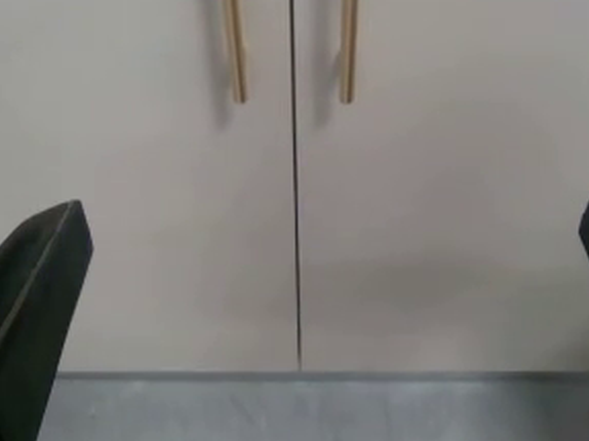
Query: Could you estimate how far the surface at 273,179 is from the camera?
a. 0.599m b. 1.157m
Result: a.
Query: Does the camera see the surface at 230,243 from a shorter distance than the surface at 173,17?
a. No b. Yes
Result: a.
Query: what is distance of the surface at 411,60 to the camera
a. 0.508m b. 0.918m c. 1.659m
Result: a.
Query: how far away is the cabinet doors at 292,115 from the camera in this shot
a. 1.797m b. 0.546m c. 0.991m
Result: b.
